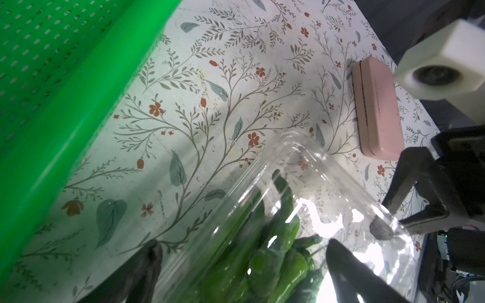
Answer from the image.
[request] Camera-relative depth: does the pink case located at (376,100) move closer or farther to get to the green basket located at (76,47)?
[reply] closer
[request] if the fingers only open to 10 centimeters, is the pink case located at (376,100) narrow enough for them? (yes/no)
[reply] yes
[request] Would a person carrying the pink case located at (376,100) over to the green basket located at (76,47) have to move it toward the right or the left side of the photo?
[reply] left
